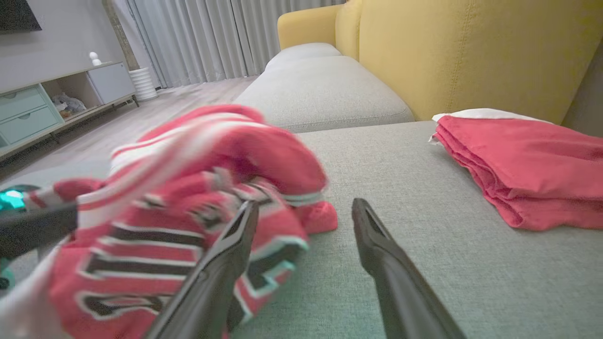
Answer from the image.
(1) Can you tell how far the garment located at (188, 189) is from the camera?
a: 6.5cm b: 3.3cm c: 12.9cm
Solution: c: 12.9cm
(2) what is distance between the garment located at (188, 189) and the spot at pixel (436, 146)
a: 31.3cm b: 14.6cm c: 6.8cm
Solution: a: 31.3cm
(3) Camera-wise, the spot at pixel (558, 178) or the spot at pixel (187, 29), which is closer?
a: the spot at pixel (558, 178) b: the spot at pixel (187, 29)
Solution: a: the spot at pixel (558, 178)
